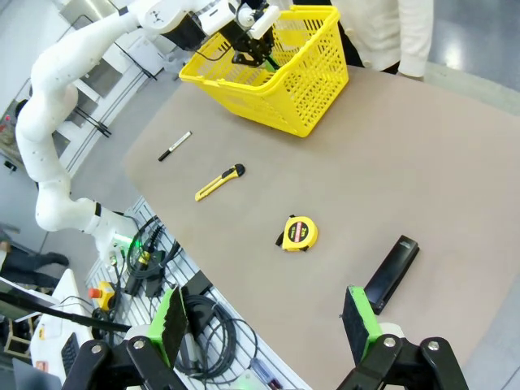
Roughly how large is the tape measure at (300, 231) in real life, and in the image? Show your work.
Physical size ≈ 6.3 cm
Endpoints: (291, 250), (308, 218)
Apparent size = sqrt((308 - 291)^2 + (250 - 218)^2) = 36 px
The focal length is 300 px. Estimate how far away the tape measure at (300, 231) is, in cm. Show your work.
Depth = focal length * physical size / apparent size = 300 * 6.3 / 36 = 52.5 cm
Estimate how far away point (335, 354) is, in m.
0.395
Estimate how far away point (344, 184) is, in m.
0.523
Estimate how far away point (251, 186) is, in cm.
64.0
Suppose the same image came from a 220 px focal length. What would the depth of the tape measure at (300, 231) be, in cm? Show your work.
Depth = focal length * physical size / apparent size = 220 * 6.3 / 36 = 38.5 cm
